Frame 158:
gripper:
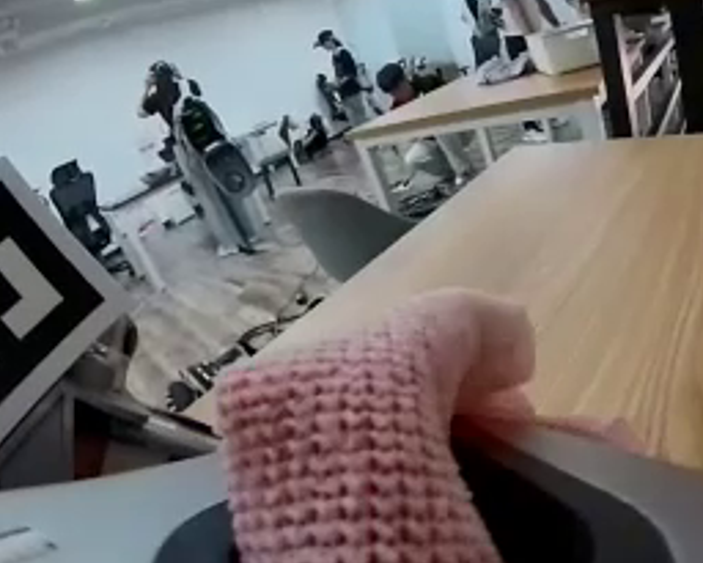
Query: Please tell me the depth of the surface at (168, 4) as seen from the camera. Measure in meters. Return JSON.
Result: {"result_m": 4.61}
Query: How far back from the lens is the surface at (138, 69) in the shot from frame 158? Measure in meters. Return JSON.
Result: {"result_m": 4.71}
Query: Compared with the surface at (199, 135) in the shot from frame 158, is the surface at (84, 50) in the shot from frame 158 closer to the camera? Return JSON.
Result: {"result": false}
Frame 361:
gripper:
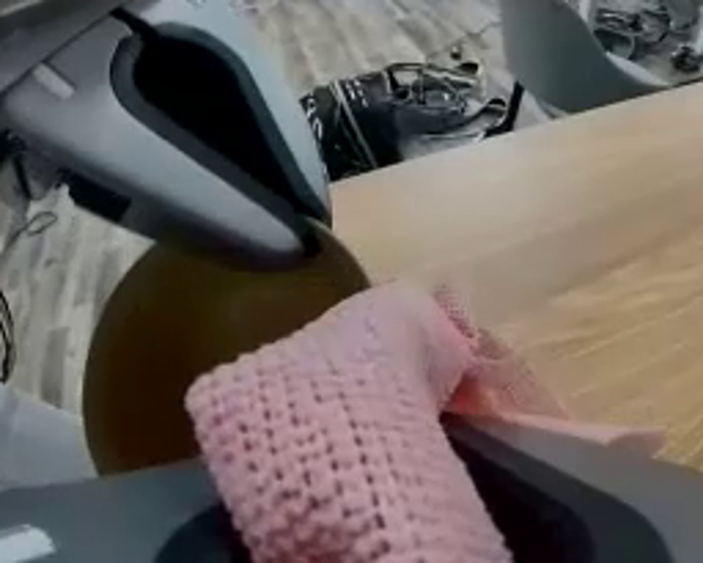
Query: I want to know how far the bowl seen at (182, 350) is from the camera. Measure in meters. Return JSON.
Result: {"result_m": 0.17}
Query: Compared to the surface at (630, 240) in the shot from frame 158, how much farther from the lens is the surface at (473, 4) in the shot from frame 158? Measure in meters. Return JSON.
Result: {"result_m": 2.53}
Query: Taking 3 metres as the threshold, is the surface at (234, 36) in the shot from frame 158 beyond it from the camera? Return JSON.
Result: {"result": true}
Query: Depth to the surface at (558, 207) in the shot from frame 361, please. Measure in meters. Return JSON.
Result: {"result_m": 0.34}
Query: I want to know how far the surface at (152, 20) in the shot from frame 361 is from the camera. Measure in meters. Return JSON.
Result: {"result_m": 0.11}
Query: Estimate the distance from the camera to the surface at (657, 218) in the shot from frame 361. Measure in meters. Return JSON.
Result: {"result_m": 0.31}
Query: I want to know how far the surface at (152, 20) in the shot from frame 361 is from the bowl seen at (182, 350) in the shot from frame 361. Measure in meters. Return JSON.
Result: {"result_m": 0.12}
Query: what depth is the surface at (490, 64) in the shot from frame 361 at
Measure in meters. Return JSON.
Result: {"result_m": 1.87}
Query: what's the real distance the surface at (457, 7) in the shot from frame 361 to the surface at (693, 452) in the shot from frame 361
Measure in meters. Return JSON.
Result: {"result_m": 2.88}
